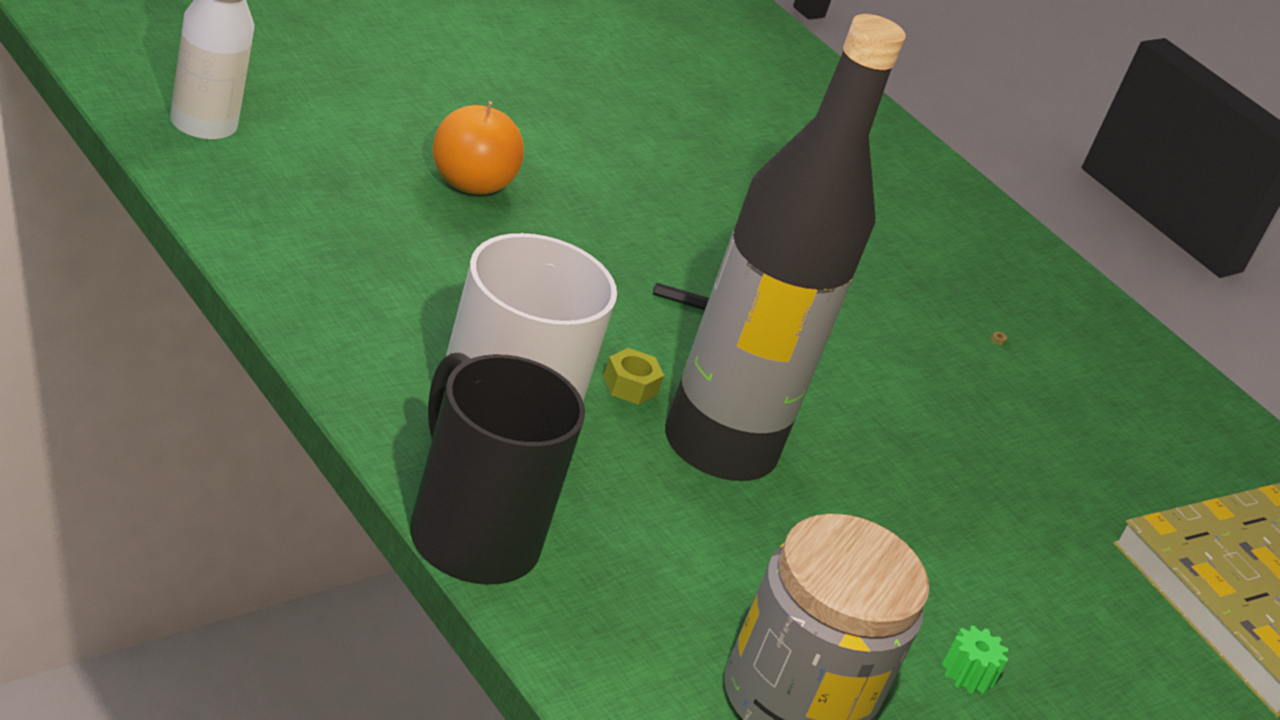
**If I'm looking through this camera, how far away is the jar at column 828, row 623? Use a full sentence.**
The picture puts the jar at column 828, row 623 at a depth of 0.98 m.

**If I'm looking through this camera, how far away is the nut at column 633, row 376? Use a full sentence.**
The picture puts the nut at column 633, row 376 at a depth of 1.23 m.

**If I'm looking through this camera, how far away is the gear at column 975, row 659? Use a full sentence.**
The picture puts the gear at column 975, row 659 at a depth of 1.09 m.

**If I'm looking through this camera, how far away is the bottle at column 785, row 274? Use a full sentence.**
The picture puts the bottle at column 785, row 274 at a depth of 1.11 m.

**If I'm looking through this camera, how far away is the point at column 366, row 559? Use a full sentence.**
The picture puts the point at column 366, row 559 at a depth of 2.13 m.

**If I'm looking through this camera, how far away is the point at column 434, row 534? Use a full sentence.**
The picture puts the point at column 434, row 534 at a depth of 1.06 m.

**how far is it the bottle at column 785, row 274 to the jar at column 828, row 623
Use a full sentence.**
As the crow flies, the bottle at column 785, row 274 to the jar at column 828, row 623 is 0.23 m.

